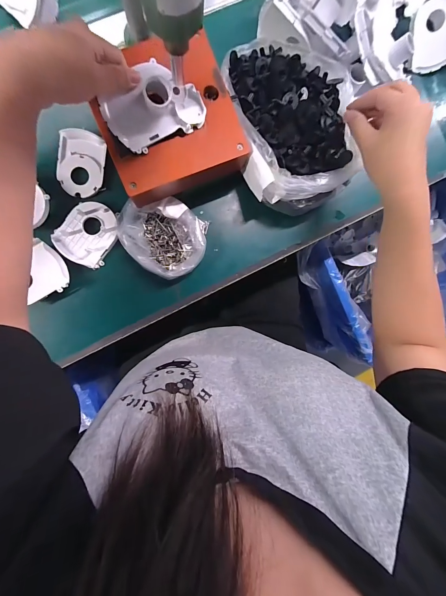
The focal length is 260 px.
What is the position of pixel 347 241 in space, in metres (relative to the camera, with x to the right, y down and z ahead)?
(0.379, -0.172, 0.793)

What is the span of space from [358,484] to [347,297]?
0.440 meters

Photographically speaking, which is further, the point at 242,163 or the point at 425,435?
the point at 242,163

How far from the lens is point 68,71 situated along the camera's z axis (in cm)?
20.9

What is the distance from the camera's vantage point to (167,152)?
297 millimetres

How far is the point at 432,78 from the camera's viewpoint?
15.65 inches

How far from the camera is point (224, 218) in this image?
0.378 meters

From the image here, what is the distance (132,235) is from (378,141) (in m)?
0.299

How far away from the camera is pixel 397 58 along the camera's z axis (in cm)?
35.9

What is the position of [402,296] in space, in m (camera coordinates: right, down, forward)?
(0.217, -0.002, 0.315)

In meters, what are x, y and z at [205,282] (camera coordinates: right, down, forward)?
(-0.026, -0.022, 0.380)

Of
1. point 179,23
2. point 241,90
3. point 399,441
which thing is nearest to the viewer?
point 179,23

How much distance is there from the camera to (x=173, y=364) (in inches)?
11.76

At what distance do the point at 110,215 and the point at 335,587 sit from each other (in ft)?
1.308

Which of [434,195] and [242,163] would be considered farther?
[434,195]

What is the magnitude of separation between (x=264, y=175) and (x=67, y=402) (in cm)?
31.3

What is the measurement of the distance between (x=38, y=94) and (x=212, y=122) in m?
0.167

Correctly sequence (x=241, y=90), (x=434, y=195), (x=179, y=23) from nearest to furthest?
(x=179, y=23), (x=241, y=90), (x=434, y=195)

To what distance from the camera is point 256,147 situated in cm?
30.8

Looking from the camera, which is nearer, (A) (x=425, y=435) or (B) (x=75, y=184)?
(A) (x=425, y=435)

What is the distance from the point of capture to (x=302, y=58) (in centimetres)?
32.8

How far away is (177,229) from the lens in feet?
1.153

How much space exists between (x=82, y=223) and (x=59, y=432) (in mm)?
252
